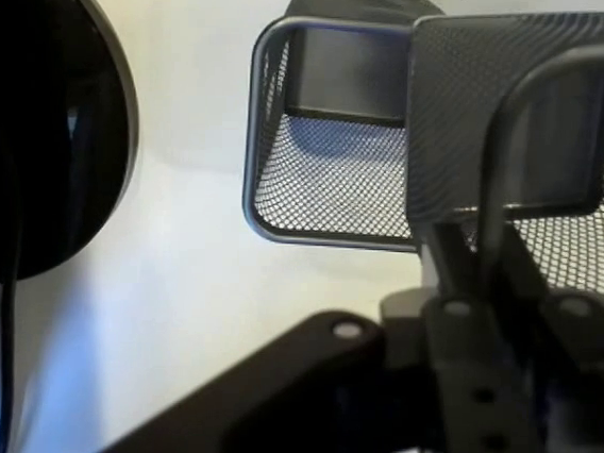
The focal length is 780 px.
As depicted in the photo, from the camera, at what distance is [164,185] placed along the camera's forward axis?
0.442 metres

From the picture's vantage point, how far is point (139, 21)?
15.46 inches

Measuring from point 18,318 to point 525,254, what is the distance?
1.330 feet

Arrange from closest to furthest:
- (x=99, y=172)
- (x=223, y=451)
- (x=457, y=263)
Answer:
(x=223, y=451), (x=457, y=263), (x=99, y=172)

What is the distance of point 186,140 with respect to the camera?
427mm

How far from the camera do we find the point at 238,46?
40.0 cm

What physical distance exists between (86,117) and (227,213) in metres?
0.097

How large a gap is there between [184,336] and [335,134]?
0.171m

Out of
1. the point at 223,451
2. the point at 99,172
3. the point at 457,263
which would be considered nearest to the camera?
the point at 223,451

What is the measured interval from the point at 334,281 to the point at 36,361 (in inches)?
7.77

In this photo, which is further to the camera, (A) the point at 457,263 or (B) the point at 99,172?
(B) the point at 99,172

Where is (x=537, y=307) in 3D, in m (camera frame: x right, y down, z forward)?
(0.039, 0.013, 0.129)

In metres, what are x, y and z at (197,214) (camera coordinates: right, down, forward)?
(-0.060, -0.007, 0.451)

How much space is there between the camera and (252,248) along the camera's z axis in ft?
1.520

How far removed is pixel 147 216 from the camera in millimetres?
452

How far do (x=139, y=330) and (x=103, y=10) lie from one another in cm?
20.2

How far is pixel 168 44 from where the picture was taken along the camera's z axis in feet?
1.311

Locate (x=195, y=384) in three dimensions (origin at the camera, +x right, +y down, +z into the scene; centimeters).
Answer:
(-7.0, 10.3, 51.7)

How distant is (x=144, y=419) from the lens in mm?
532

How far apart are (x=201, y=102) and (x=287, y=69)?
0.051 m

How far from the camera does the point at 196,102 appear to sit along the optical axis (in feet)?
1.366

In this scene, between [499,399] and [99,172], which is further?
[99,172]
